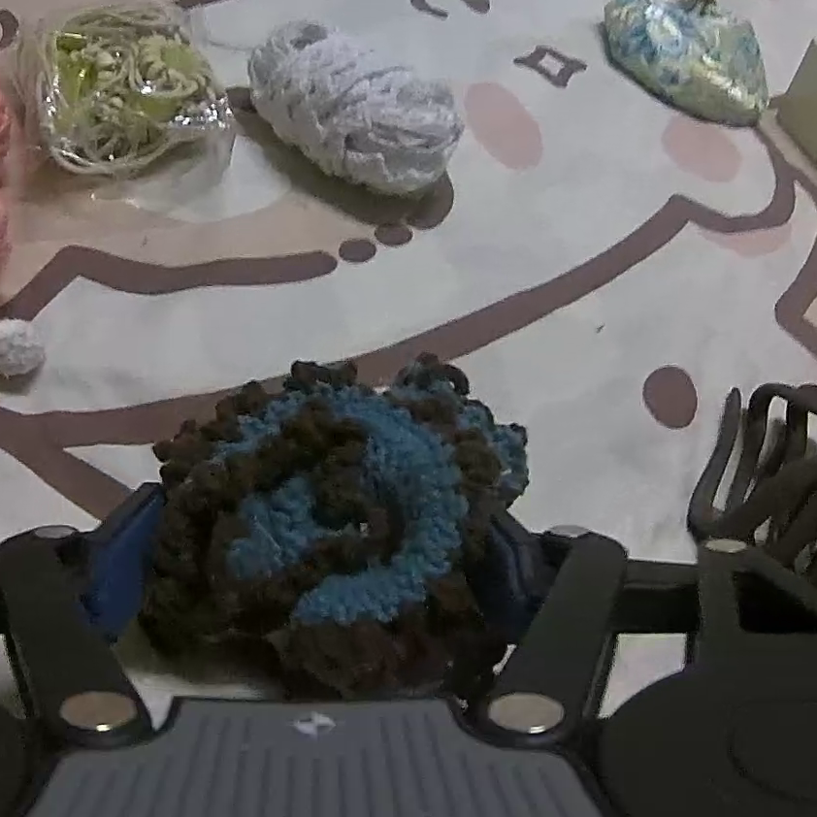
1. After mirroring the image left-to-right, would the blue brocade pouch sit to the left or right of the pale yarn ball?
Left
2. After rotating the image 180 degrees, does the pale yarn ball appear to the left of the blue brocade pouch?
No
